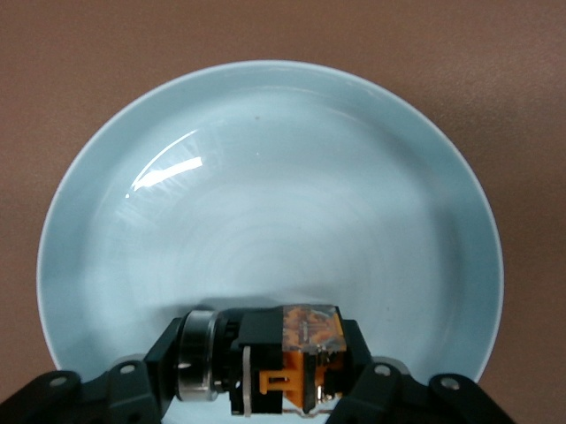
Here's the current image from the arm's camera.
[request] How far is the orange switch located at (287, 360) away from the pale blue plate located at (266, 177), in mm? No need to be exact. Answer in a sentence.
[reply] That's roughly 71 millimetres.
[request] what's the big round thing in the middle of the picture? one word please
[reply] plate
[request] distance from camera to the spot at pixel (74, 397), in mm? No need to be exact. Tell me briefly.
[reply] 102 millimetres or so.
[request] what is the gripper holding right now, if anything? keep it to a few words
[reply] a small black and orange switch-like part
[request] How far into the scene is the spot at pixel (351, 320), counting from the camera, in mm? No need to be exact. Tell me briefly.
[reply] Approximately 155 millimetres.
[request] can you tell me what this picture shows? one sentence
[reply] a black gripper holds a small black and orange part with a metal ring over a shiny pale blue plate on a brown surface.
